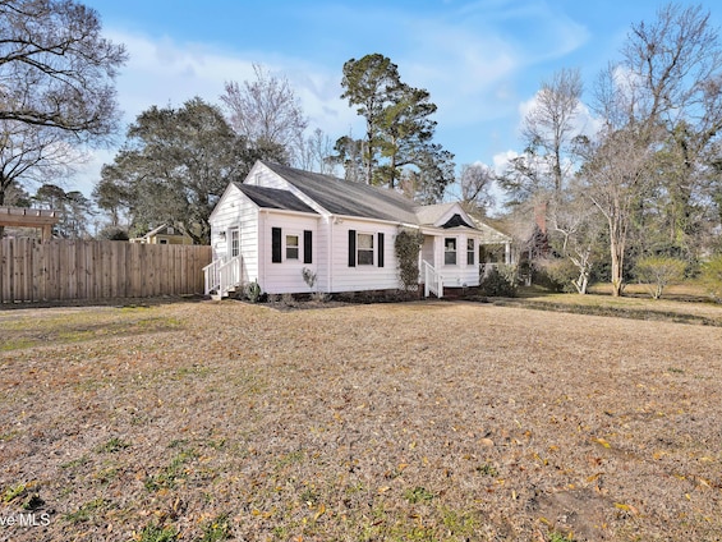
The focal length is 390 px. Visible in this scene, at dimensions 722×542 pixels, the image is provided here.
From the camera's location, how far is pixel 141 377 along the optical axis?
4.73 metres

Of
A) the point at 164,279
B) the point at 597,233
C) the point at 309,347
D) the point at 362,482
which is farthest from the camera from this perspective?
the point at 597,233

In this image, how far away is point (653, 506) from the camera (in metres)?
2.53

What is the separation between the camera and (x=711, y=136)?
2329 cm

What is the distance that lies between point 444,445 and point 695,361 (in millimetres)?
5581

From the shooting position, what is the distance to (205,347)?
6468 millimetres

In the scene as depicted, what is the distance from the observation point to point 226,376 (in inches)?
193

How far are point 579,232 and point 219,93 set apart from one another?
23698 mm

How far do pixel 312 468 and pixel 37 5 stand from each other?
1718cm

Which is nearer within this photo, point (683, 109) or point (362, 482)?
point (362, 482)

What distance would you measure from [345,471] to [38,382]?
407cm

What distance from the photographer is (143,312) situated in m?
10.2

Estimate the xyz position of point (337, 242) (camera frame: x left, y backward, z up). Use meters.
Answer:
(0.87, -14.19, 1.05)

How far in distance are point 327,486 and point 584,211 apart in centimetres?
2102

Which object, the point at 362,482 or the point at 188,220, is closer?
the point at 362,482

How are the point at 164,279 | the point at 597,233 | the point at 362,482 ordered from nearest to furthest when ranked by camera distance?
1. the point at 362,482
2. the point at 164,279
3. the point at 597,233

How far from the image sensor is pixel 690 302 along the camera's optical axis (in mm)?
16280

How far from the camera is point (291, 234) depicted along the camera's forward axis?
13484 millimetres

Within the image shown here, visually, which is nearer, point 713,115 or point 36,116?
point 36,116

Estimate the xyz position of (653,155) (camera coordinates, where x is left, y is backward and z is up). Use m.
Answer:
(-13.50, -18.73, 5.36)

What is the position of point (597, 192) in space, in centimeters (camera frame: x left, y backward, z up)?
(-1077, -1837, 360)

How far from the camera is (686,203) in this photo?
23.6 metres

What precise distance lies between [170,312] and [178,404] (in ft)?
23.4
